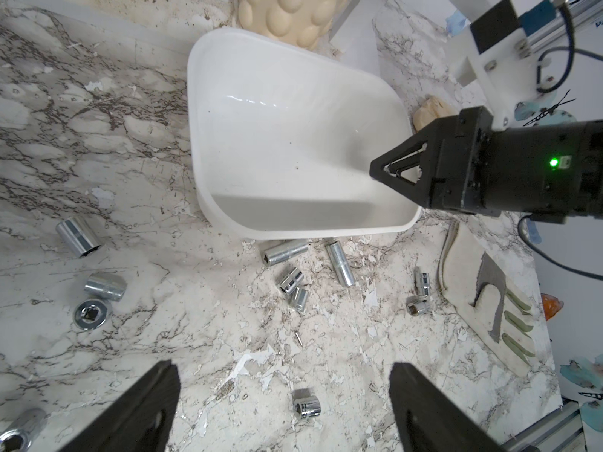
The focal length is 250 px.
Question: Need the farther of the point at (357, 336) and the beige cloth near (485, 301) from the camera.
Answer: The beige cloth near (485, 301).

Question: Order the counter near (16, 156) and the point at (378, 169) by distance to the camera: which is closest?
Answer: The counter near (16, 156).

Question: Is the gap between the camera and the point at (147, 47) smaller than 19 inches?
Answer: Yes.

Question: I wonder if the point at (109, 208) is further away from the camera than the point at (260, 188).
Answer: No.

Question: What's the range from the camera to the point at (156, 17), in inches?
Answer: 8.9 inches.

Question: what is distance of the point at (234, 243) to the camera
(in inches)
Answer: 9.5 inches.

